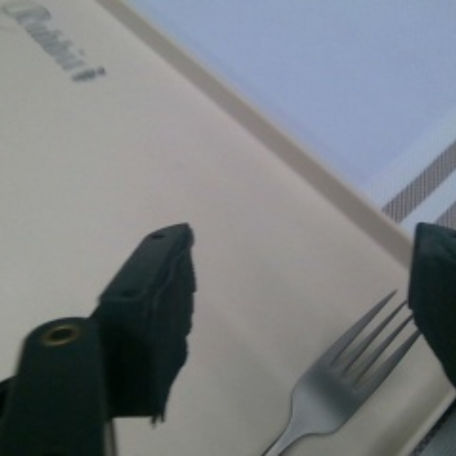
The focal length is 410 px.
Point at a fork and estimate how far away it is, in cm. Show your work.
Position in the image: (344, 375)
Edges: (317, 361), (360, 403)
Apparent size = √((360 - 317)² + (403 - 361)²) = 60 px
Real size ≈ 2.3 cm
Depth = focal length · real size / apparent size = 410 · 2.3 / 60 = 15.7 cm
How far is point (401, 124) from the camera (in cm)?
23.6
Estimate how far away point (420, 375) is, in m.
0.17
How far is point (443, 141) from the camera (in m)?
0.23
